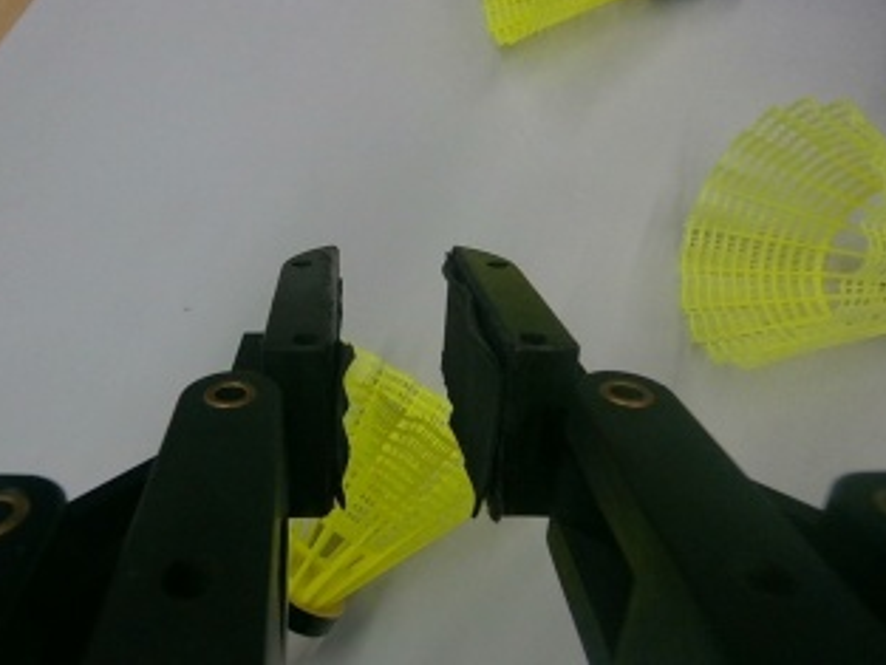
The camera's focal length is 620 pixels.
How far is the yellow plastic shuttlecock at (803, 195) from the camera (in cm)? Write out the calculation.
Actual span ≈ 6.0 cm
Edge pixels: (782, 108), (840, 341)
Span in the image = √((840 - 782)² + (341 - 108)²) = 240 px
Depth = focal length × actual span / span in the image = 620 × 6.0 / 240 = 15.5 cm
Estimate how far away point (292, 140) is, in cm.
22.5
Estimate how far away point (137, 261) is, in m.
0.218
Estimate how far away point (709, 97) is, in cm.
20.1
